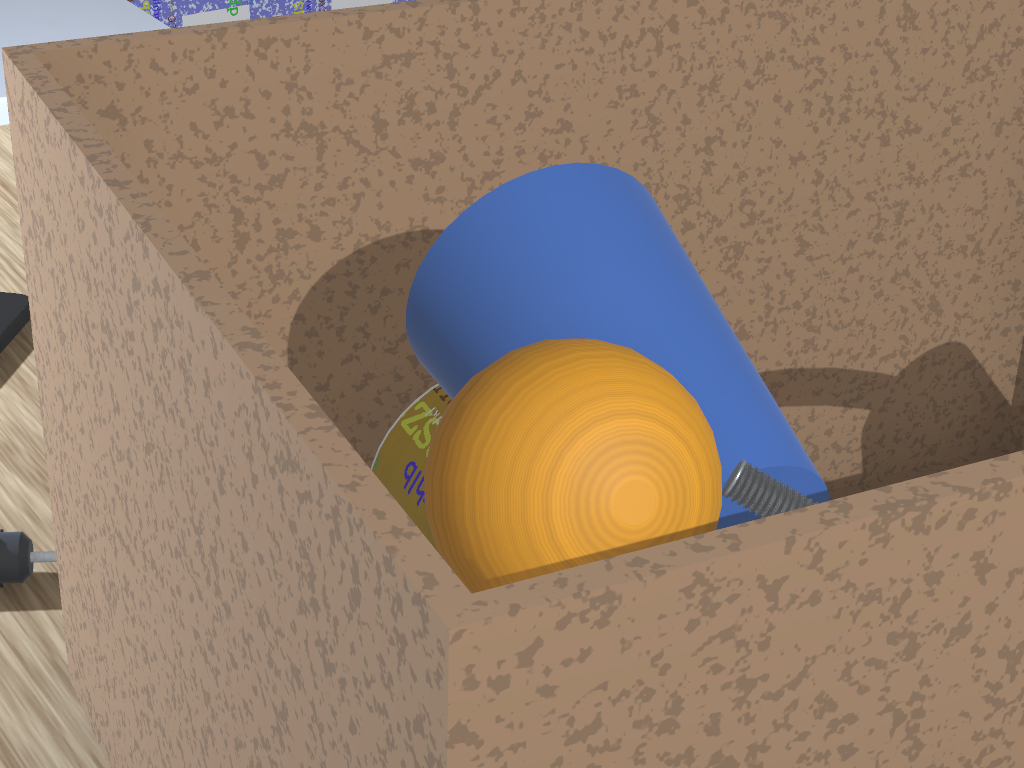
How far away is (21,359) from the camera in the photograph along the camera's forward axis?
0.816 metres

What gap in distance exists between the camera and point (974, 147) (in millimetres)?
684

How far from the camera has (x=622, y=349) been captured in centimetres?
41.0

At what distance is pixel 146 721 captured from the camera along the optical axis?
0.507 metres

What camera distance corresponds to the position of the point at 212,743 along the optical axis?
43.7cm

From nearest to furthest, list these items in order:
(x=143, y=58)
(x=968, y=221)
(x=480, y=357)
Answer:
(x=480, y=357) < (x=143, y=58) < (x=968, y=221)

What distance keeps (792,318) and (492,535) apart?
1.038ft

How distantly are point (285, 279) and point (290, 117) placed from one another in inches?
2.11

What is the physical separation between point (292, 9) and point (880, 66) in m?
3.249

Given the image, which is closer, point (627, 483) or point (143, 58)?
point (627, 483)

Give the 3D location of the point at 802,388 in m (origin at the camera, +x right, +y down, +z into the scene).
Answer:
(0.111, 0.002, 0.699)

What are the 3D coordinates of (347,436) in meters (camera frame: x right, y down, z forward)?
(-0.055, 0.018, 0.614)

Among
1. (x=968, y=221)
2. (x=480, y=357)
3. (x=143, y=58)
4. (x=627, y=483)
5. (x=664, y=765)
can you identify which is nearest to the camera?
(x=664, y=765)

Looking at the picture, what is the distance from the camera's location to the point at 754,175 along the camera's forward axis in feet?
2.109

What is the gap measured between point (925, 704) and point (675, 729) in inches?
2.21

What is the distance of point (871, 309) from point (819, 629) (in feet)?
1.306

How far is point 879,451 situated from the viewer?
73.4 centimetres

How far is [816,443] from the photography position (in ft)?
2.349

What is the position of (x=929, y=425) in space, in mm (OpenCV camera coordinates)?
(169, 17, 741)

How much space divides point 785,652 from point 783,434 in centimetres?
14.9

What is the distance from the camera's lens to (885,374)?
716 mm

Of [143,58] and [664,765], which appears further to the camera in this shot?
[143,58]

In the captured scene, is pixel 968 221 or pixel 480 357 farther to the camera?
pixel 968 221
